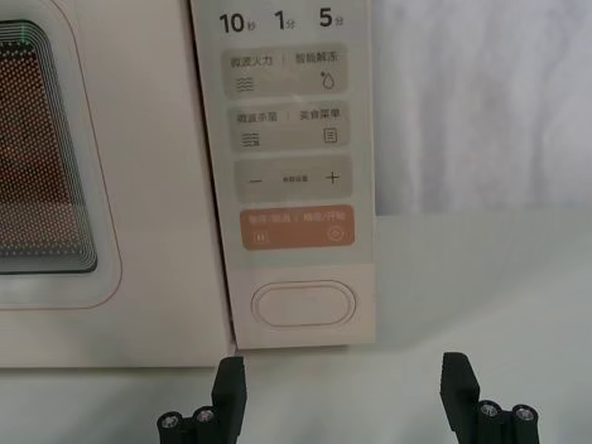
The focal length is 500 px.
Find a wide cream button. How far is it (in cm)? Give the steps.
Location: (304, 305)
Edge pixels: (254, 306), (353, 303)
Span in pixels = √((353 − 254)² + (306 − 303)²) = 99 px
Physical span ≈ 5.5 cm
Distance from the camera = focal length × physical span ÷ span in pixels = 500 × 5.5 ÷ 99 = 27.8 cm
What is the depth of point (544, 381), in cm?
26.9
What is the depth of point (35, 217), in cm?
25.9
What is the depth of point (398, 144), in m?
0.556
